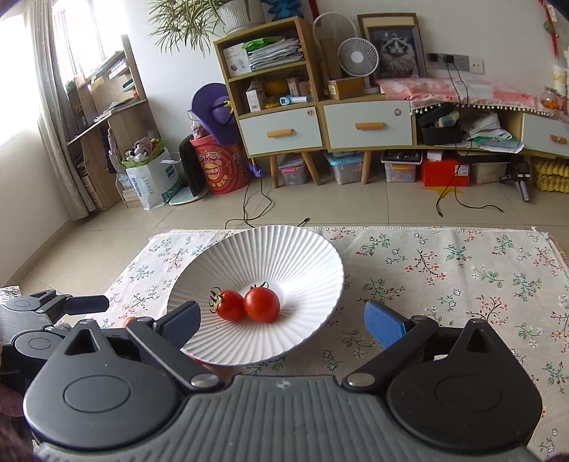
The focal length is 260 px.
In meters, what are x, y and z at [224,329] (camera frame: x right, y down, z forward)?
(-0.064, 0.097, 0.277)

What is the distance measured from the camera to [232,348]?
0.240m

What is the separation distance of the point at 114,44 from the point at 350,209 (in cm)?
211.4

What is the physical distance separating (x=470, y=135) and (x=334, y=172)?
2.198 ft

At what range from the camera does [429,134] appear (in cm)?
88.9

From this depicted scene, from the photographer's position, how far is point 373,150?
109.6 centimetres

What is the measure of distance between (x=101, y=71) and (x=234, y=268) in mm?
2153

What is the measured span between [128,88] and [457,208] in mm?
2101

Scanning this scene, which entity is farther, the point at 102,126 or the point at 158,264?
the point at 102,126

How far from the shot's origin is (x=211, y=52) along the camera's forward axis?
3.584 feet

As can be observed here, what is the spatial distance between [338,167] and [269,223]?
0.412 metres

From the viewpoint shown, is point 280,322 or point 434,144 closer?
point 280,322

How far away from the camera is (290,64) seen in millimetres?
891

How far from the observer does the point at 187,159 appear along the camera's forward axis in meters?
1.307

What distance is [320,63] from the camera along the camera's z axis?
0.951 m

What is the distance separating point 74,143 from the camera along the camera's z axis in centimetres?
158.3

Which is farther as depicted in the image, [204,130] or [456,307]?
[204,130]

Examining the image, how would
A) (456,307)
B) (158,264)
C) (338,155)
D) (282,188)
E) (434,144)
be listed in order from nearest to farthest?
1. (456,307)
2. (158,264)
3. (434,144)
4. (338,155)
5. (282,188)

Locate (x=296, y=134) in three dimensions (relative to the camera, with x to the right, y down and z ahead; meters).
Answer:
(0.062, -0.467, 1.085)

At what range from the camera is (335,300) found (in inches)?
9.49

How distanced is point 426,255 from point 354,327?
143mm

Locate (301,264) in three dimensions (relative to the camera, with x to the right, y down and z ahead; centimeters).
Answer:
(2.3, 2.8, 32.1)

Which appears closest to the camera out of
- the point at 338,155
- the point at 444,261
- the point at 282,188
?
the point at 444,261
